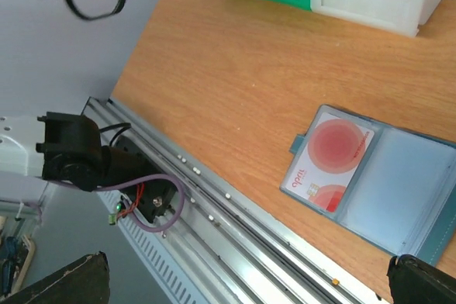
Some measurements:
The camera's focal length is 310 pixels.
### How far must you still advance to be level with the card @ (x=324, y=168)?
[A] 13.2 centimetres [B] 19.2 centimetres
B

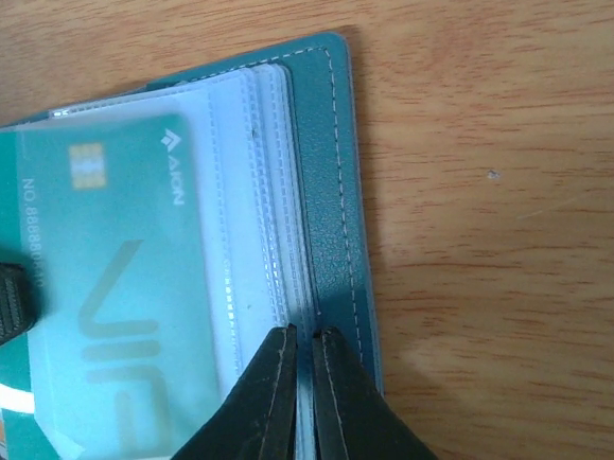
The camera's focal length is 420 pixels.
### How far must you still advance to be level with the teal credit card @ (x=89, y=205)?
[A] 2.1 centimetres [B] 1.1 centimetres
A

